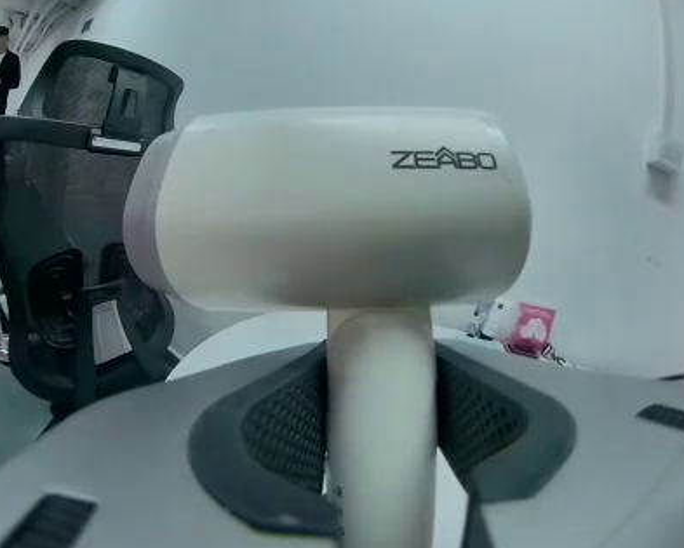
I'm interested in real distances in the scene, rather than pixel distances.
Length of the straight line joining the spot at 441,333 and the spot at 563,267? No need to be exact. Write numbers in words.

thirteen inches

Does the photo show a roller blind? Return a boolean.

false

Locate the barrel with one point.

340,209

Estimate depth: the spot at 197,164. No need to be exact. Write numbers in words.

three inches

